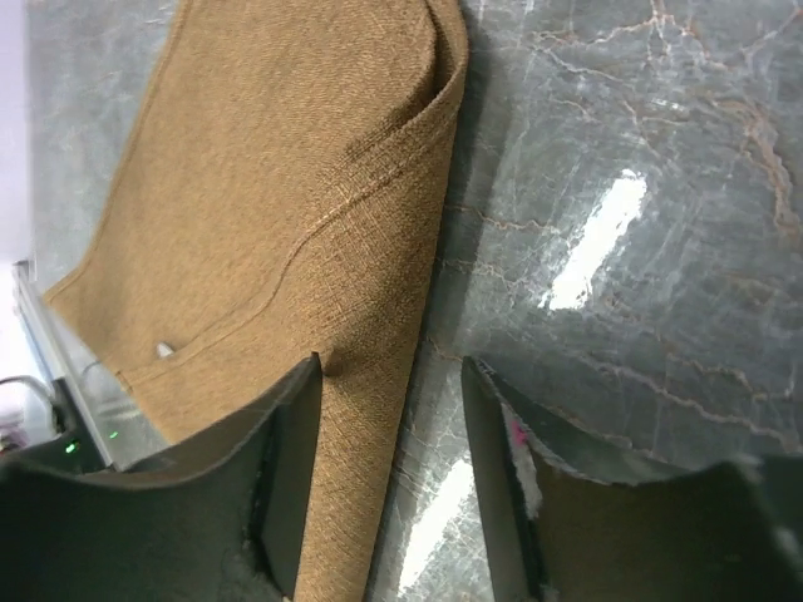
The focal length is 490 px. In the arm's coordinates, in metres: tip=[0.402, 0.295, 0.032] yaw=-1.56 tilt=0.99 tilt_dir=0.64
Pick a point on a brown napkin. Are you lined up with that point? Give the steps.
Brown napkin: at (266, 235)
Spot straight below the gripper: (400, 368)
Offset right in the image ~ -0.093 m
Offset up in the image ~ 0.043 m
Image right, in the arm's axes = (cos(yaw), sin(yaw)) = (cos(-1.56), sin(-1.56)) = (0.011, -1.000)
Image up, in the arm's axes = (-sin(yaw), cos(yaw)) = (1.000, 0.011)
Move = offset right * image right + offset up * image up = -0.093 * (0.011, -1.000) + 0.043 * (1.000, 0.011) = (0.042, 0.093) m
New position = tip + move = (0.402, 0.295) + (0.042, 0.093) = (0.444, 0.388) m
Length of the move = sqrt(0.042**2 + 0.093**2) = 0.102 m
Lined up (within 0.02 m)? 0.102 >= 0.02, so no
